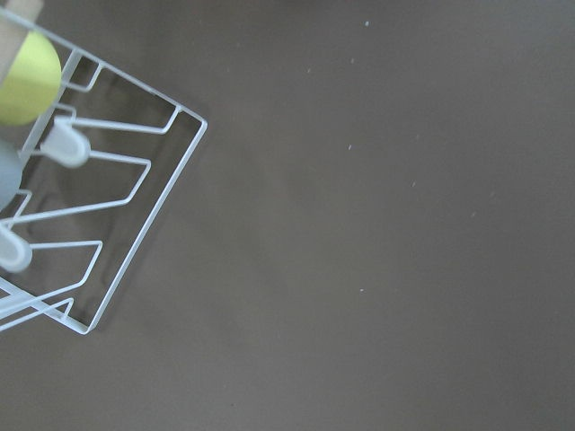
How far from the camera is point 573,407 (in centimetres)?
38.1

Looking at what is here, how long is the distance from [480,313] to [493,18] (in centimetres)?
26.0

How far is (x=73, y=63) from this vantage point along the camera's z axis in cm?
36.9

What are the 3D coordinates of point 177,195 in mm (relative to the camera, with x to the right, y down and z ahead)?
(-100, -20, 378)

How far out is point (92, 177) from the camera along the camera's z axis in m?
0.378

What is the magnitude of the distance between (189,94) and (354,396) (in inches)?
12.31

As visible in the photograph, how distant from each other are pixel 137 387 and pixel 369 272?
0.242 meters

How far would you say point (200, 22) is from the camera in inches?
14.44

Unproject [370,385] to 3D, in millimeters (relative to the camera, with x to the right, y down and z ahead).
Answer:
(76, 155, 385)

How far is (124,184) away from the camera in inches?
14.85

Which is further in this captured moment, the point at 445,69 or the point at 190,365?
the point at 190,365

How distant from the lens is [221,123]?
0.372 m

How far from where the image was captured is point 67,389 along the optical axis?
393mm

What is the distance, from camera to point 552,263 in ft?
1.224

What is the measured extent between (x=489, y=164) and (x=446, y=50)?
10.6 centimetres

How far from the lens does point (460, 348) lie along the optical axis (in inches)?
14.98

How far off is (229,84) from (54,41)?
0.161 m

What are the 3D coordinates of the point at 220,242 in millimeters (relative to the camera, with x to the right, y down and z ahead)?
(-61, 23, 380)

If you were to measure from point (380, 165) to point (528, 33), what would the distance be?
0.558 ft
